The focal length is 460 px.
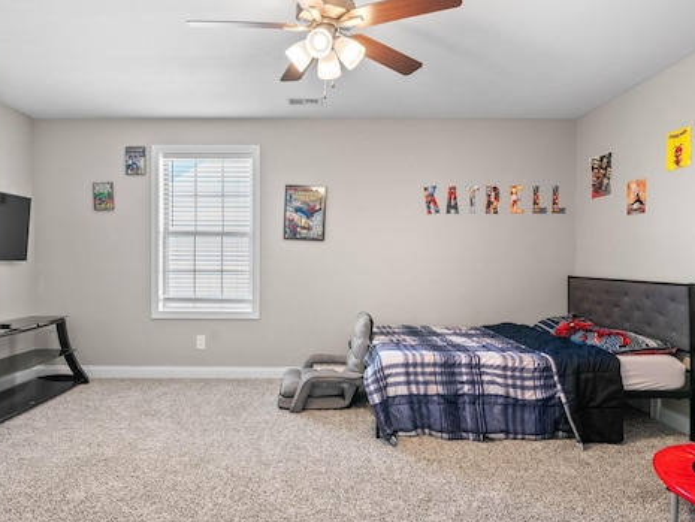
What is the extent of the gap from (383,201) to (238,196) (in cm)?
143

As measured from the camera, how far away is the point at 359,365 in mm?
3550

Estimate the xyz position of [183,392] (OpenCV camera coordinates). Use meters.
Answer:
(-1.45, 1.16, 3.97)

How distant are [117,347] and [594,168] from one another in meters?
4.83

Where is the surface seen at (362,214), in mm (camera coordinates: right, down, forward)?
(136, -457, 4547)

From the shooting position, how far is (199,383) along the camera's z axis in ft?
14.0

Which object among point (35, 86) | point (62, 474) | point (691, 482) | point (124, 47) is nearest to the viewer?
point (691, 482)

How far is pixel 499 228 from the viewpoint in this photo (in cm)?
459

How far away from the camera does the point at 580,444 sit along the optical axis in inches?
118

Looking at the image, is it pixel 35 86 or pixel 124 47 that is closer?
pixel 124 47

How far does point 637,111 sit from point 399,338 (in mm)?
2585

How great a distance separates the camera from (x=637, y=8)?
8.41 ft

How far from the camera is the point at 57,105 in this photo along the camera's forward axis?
397cm

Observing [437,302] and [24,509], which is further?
[437,302]

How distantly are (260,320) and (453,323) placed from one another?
6.23ft

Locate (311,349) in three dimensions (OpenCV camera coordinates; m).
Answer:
(-0.37, 0.87, 4.54)

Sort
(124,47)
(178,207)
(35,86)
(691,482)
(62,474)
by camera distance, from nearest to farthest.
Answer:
(691,482) < (62,474) < (124,47) < (35,86) < (178,207)

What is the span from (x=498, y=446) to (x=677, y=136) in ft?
8.09

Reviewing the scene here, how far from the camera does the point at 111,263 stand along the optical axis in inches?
174

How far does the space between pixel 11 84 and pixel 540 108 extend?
4462mm

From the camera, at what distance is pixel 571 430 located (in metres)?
3.11

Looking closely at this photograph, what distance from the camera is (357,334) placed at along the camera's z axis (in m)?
3.70

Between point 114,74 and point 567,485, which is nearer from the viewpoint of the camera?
point 567,485
